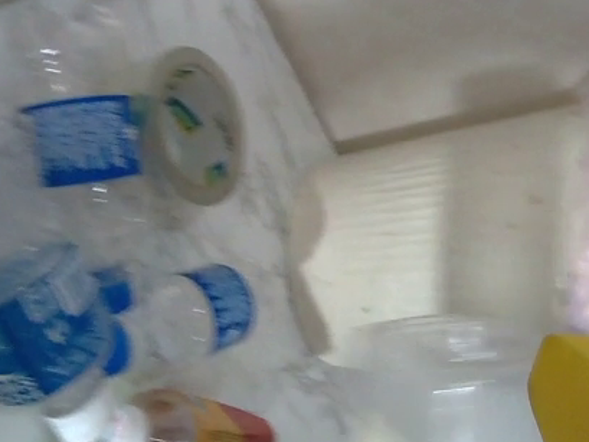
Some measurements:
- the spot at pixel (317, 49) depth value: 57 cm.
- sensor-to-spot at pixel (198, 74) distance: 36 cm.
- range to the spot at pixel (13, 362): 22 cm.
